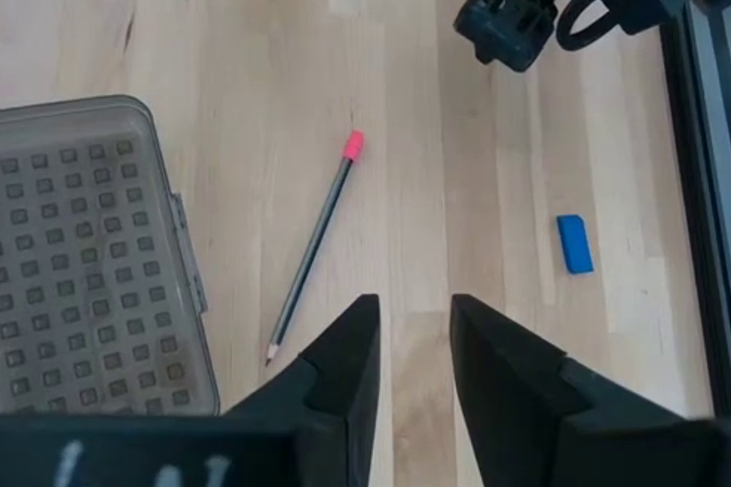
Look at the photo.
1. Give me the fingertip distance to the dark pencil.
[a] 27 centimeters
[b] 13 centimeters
a
